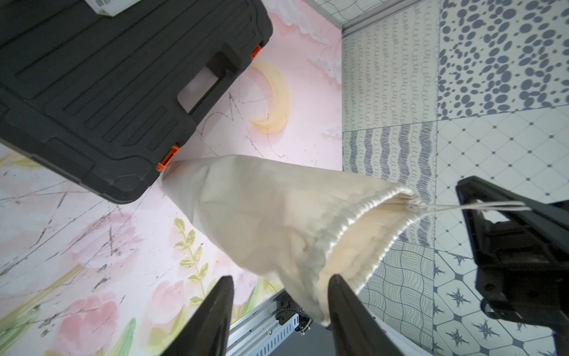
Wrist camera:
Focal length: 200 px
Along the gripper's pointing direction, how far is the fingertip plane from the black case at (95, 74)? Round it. 16cm
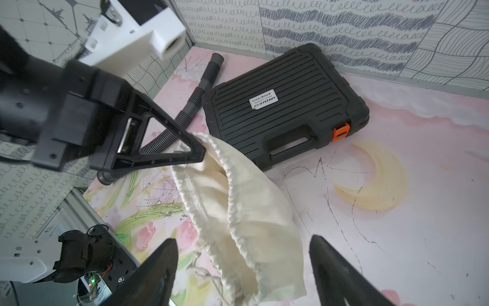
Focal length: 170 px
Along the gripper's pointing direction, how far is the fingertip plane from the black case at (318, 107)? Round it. 34cm
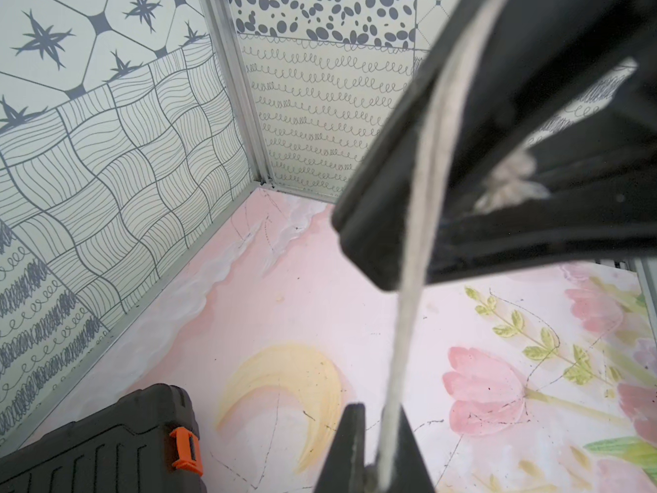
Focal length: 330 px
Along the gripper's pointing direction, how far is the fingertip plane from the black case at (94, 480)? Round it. 11cm
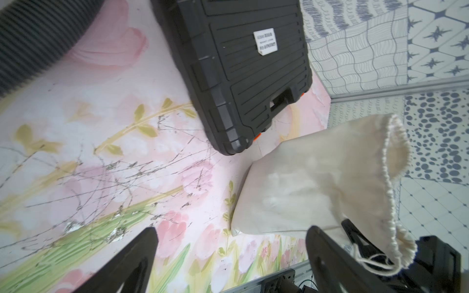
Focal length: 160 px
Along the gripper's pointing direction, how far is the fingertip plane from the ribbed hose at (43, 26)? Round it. 12cm
